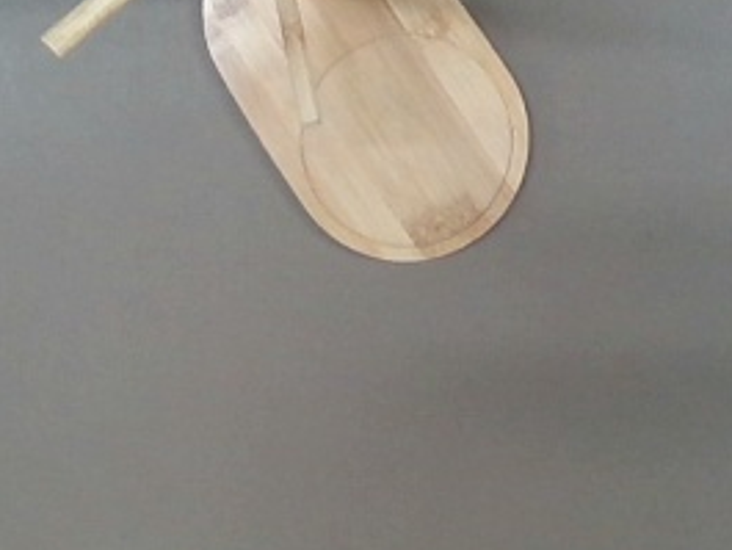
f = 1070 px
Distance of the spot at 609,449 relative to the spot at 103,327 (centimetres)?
30.7
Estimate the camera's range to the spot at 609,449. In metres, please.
0.643
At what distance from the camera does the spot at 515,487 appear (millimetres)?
646
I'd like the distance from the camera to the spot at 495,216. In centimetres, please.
61.2
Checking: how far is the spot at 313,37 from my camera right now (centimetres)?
59.5
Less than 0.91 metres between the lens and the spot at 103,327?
yes
